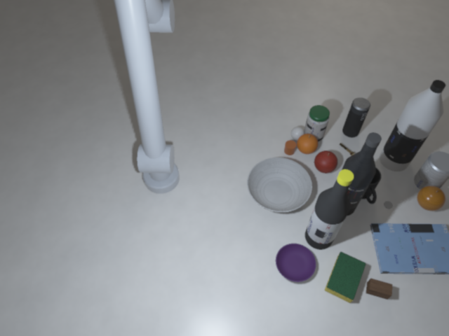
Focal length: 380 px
Of the two, the bottle at (x=329, y=213) and the ball at (x=297, y=132), which one is farther back? Tell me briefly.
the ball
What distance is the can at (x=433, y=171) from the camera at? Give it in centimetres. Tell me briefly.
Roughly 102.9 cm from the viewpoint.
So is the sponge at (x=345, y=277) further from the camera than 70 cm, would you say? (Y/N)
Y
Report the depth value at pixel (x=283, y=206). Give it in centimetres. Tell me briefly.
Depth: 107.8 cm.
Pixel (x=313, y=157) or pixel (x=334, y=263), which one's closer? Tell me briefly.
Closer: pixel (x=334, y=263)
pixel (x=64, y=37) vs pixel (x=103, y=230), which is further away
Tell me briefly.
Probably pixel (x=64, y=37).
Any idea how far the ball at (x=297, y=132) is from the bottle at (x=329, y=213)? Give it in centimetres. Tell me briefly.
Straight line: 39.4 cm.
